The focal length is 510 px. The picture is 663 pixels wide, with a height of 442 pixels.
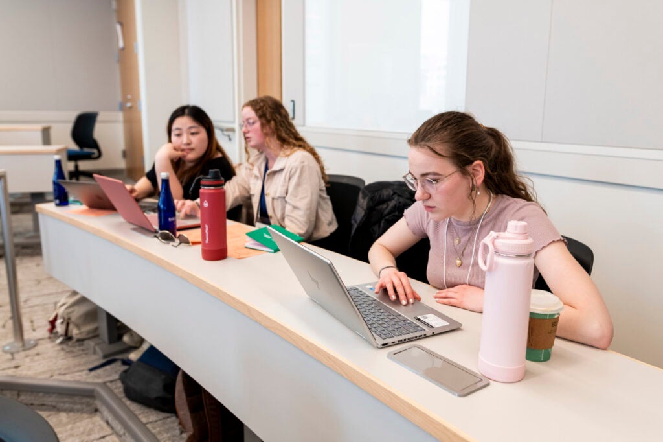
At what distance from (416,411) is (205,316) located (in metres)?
0.76

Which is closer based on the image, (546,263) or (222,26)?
(546,263)

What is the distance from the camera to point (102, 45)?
23.1ft

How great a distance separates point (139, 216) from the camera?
1808 millimetres

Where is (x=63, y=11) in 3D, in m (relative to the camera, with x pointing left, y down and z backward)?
(3.54, -2.76, -6.76)

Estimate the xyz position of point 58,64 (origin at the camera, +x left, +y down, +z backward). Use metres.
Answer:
(3.63, -2.08, -6.81)

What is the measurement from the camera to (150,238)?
1.74 meters

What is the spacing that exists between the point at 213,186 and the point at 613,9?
4.33 feet

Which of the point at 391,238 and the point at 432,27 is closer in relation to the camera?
the point at 391,238

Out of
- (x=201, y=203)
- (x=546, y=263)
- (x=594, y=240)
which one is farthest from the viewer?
(x=594, y=240)

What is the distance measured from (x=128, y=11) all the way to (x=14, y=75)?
5.98 ft

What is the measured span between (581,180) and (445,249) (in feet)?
2.35

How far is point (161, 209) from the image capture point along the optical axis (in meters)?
1.70

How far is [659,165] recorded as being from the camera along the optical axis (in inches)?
59.0

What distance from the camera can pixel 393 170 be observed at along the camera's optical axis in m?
2.54

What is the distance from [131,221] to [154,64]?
332 centimetres

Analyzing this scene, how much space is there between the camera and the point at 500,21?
1896 millimetres

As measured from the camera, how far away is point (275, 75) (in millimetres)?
3637

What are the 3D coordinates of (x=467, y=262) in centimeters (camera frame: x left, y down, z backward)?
(-34, 11, -129)

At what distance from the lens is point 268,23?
3.69 meters

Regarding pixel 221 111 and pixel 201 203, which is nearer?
pixel 201 203

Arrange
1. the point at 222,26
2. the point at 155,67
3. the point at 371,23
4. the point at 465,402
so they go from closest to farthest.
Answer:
the point at 465,402 < the point at 371,23 < the point at 222,26 < the point at 155,67

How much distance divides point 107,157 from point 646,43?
7.14 m
